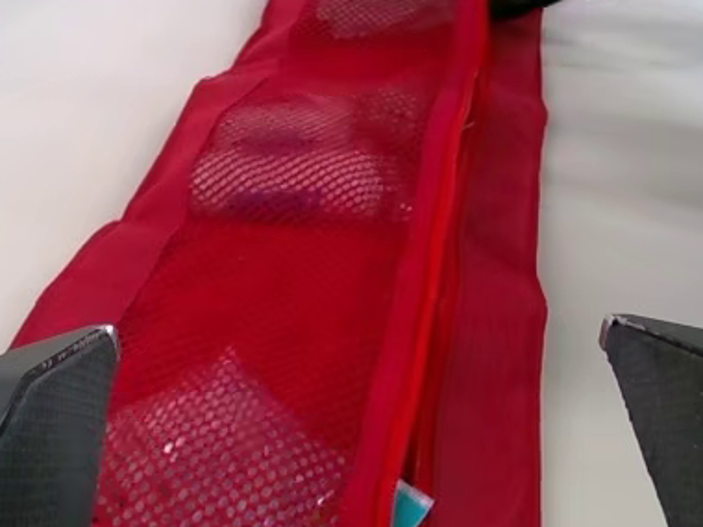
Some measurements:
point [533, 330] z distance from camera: 0.26 m
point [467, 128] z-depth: 0.34 m
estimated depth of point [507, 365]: 0.24 m
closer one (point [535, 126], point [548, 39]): Point [535, 126]
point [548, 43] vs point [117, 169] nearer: Point [117, 169]
